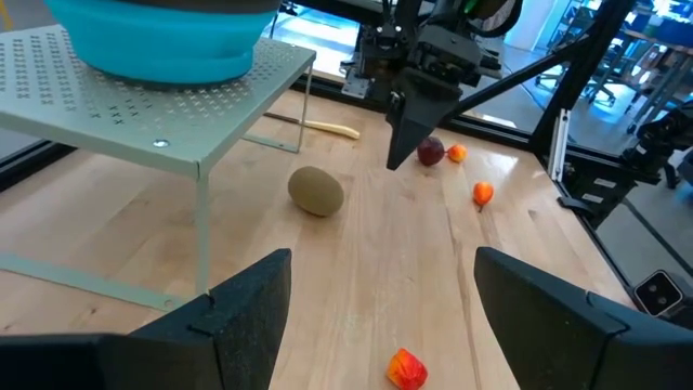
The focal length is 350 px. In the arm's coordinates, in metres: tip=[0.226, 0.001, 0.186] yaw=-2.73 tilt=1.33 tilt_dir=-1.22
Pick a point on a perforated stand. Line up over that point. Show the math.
Perforated stand: pixel (130, 108)
Spot straight below the gripper: below the image
Offset right in the image ≈ -0.156 m
Offset up in the image ≈ 0.153 m
Image right, in the arm's axes = (cos(yaw), sin(yaw)) = (cos(-2.73), sin(-2.73)) = (-0.916, -0.400)
Image up, in the arm's axes = (-sin(yaw), cos(yaw)) = (0.400, -0.916)
Move = offset right · image right + offset up · image up = -0.156 · (-0.916, -0.400) + 0.153 · (0.400, -0.916) = (0.204, -0.078) m
Target = tip + move = (0.226, 0.001) + (0.204, -0.078) = (0.430, -0.077) m
Length of the move = √(0.204² + (-0.078)²) = 0.218 m
Lined up before the move (within 0.02 m)? 0.218 ≥ 0.02, so no
